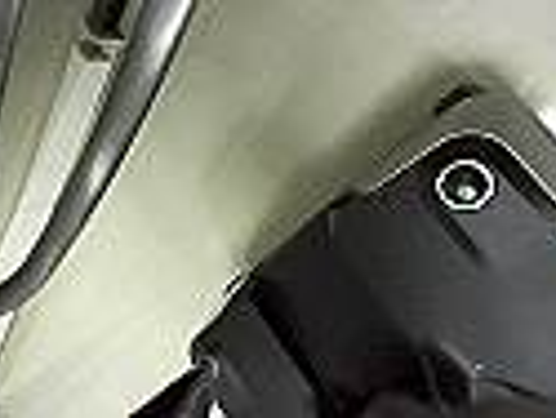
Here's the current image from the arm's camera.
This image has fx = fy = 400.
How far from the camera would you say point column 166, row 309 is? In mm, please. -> 1189
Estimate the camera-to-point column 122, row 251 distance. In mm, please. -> 1194
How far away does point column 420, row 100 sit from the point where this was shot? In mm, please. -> 678
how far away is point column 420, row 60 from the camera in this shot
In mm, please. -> 659
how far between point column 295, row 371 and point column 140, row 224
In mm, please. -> 668
